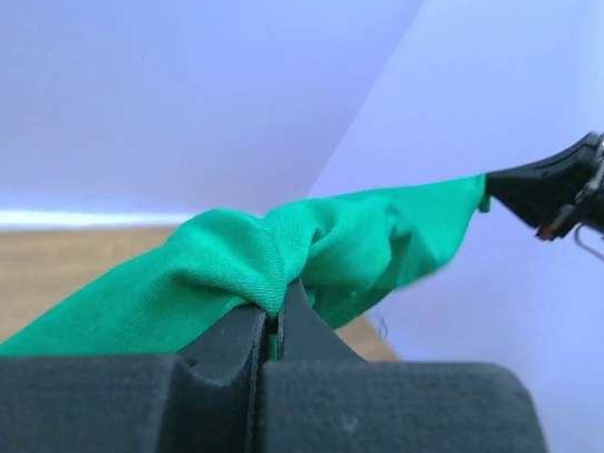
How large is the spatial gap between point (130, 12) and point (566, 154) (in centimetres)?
58.5

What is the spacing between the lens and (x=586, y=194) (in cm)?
39.5

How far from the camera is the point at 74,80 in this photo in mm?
636

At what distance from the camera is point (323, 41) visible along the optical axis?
84.6 centimetres

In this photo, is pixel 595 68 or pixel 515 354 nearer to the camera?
pixel 595 68

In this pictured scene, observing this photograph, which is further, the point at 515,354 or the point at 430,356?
the point at 430,356

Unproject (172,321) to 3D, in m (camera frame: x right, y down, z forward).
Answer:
(-0.033, 0.025, 0.112)

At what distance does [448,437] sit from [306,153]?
40.99 inches

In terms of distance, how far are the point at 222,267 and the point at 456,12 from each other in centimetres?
95.6

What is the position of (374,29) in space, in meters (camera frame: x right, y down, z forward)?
(0.150, -0.407, 0.900)

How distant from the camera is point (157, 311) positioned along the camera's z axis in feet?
0.368

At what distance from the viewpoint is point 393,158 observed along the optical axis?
994 mm

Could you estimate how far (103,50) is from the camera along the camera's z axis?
24.81 inches

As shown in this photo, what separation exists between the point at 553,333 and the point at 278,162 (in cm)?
65.2

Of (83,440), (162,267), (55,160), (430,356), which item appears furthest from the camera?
(430,356)

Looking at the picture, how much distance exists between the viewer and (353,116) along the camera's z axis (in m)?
1.056

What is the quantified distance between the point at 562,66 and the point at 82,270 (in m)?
0.883

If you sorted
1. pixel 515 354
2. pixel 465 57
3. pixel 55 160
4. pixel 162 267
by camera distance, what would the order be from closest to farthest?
pixel 162 267 → pixel 55 160 → pixel 515 354 → pixel 465 57

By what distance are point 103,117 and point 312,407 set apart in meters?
0.768

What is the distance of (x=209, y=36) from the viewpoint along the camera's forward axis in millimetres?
706

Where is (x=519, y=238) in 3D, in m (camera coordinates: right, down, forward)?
(0.403, 0.022, 0.810)

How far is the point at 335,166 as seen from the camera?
111.2 centimetres

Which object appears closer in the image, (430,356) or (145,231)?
(145,231)
